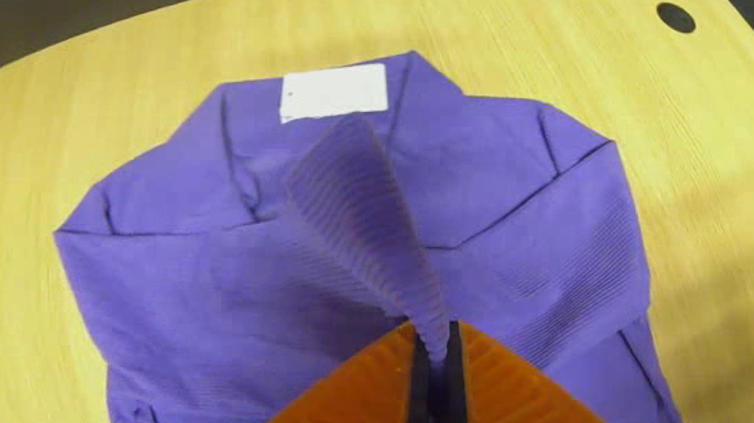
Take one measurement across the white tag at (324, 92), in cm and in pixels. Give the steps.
Real size ~ 9.4 cm
Opposite edges: (280, 98), (386, 86)
Apparent size = sqrt((386 - 280)**2 + (98 - 86)**2) = 107 px
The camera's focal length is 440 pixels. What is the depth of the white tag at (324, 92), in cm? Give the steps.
Distance = focal length * real size / apparent size = 440 * 9.4 / 107 = 38.7 cm
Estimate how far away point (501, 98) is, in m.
0.378
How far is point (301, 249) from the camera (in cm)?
29.9
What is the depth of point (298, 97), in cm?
36.1
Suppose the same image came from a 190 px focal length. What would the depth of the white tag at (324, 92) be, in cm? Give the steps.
Distance = focal length * real size / apparent size = 190 * 9.4 / 107 = 16.7 cm
